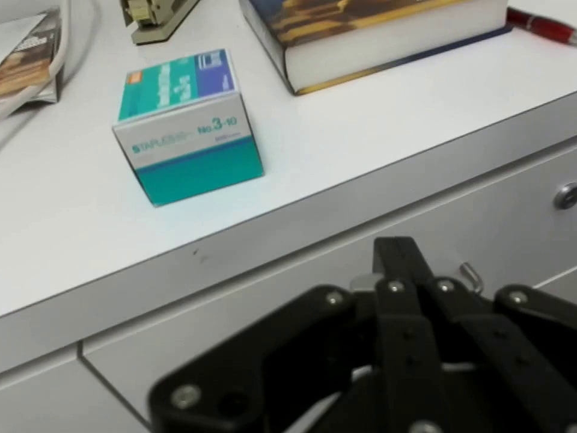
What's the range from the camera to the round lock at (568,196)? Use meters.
About 0.347 m
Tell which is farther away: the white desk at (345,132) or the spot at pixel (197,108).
The white desk at (345,132)
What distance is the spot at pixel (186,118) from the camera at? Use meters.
About 0.245 m
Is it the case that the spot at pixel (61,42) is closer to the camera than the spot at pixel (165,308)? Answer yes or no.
No
